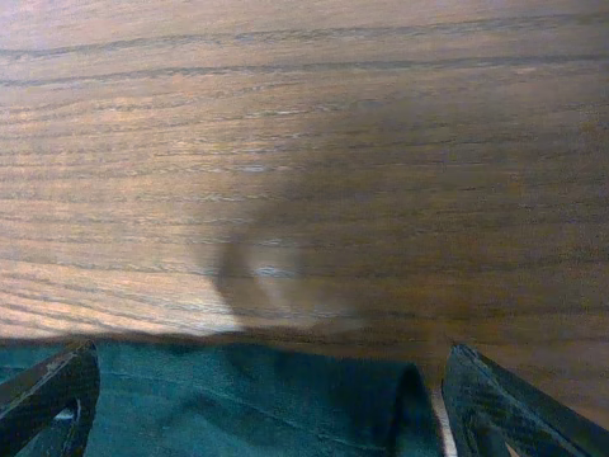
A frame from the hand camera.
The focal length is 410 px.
farther of the surface at (406, 113) and the surface at (81, 230): The surface at (81, 230)
camera-to-surface at (514, 241) distance: 10.7 cm
the surface at (506, 149) z distance from camera: 10.8 cm
measured depth of the surface at (41, 238): 14.8 cm
the surface at (458, 260) to the surface at (406, 113) straight line: 4.2 cm
farther one between the surface at (57, 83) and the surface at (458, 260): The surface at (57, 83)
distance between the surface at (514, 241) and the surface at (81, 230): 13.8 cm
real distance the surface at (41, 238) to the surface at (506, 149): 15.8 cm
